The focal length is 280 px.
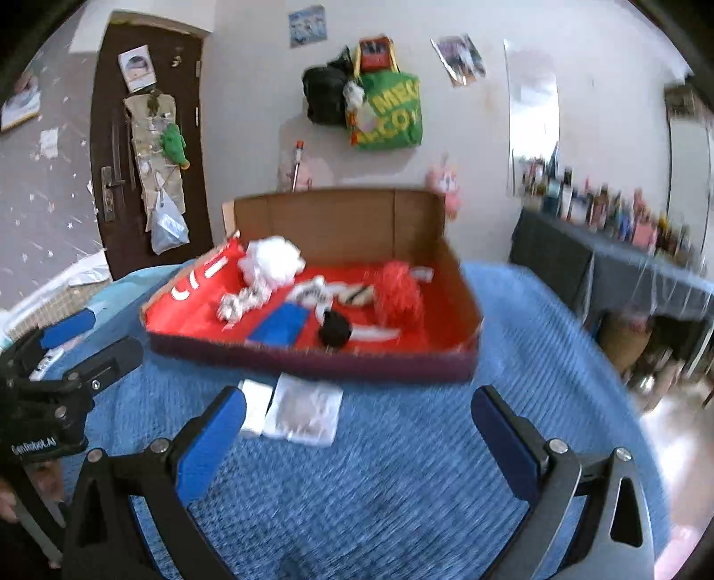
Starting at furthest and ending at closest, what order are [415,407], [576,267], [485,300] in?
[576,267] → [485,300] → [415,407]

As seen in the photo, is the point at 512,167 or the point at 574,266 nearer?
the point at 574,266

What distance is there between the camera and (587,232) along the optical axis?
29.95 inches

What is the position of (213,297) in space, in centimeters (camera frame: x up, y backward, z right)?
(1.8, -35.0, -20.5)

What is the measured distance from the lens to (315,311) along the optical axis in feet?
1.11

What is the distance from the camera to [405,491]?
0.15 metres

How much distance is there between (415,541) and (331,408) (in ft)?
0.40

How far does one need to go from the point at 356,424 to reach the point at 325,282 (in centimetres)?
25.4

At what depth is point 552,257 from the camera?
84.3cm

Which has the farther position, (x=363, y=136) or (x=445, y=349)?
(x=363, y=136)

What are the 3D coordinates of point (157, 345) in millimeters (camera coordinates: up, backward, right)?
(-41, -255, -233)

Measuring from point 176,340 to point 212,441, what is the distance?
21.4cm

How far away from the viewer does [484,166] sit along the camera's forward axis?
1.09 m

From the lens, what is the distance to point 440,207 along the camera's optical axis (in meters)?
0.37

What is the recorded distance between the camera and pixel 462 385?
0.23 m

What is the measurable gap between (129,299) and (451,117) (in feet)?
4.61

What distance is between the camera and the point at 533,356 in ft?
0.82

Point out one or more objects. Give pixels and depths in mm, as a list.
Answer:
- blue knitted blanket (357,491): 150 mm
- cardboard tray (313,362): 223 mm
